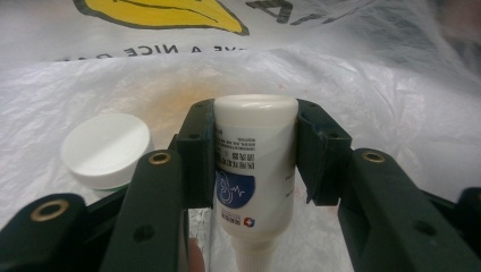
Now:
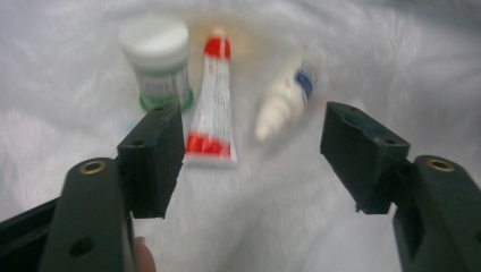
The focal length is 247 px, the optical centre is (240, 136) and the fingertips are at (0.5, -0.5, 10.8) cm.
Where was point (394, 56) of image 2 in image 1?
[396, 126]
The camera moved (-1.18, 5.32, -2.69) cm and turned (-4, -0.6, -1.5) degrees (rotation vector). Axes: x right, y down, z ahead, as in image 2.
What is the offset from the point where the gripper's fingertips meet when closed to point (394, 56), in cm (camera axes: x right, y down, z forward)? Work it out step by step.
Same point in image 1: (396, 126)
Lens distortion: small
Without the rotation = (396, 126) rotated by (4, 0.6, 1.5) degrees = (401, 113)
Parallax in y = 113 - 56 = 57 px
Pixels from centre = 113 - 136 = -23 px
Depth = (focal length * move down - pixels from centre * move ahead) / parallax = (247 * 5.32 - (-23) * (-2.69)) / 57 = (1314.04 - 61.87) / 57 = 1252.17 / 57 = 22.0 cm
Right of the camera = (x - centre x) * depth / focal length = (394 - 240) * 22.0 / 247 = 13.7 cm
Down from the camera = (y - centre y) * depth / focal length = (56 - 136) * 22.0 / 247 = -7.1 cm
Offset = (right, down, depth) - fingertips = (13.7, -7.1, 22.0) - (0.5, -0.5, 10.8) = (13.2, -6.6, 11.2) cm
Between the fingers? no
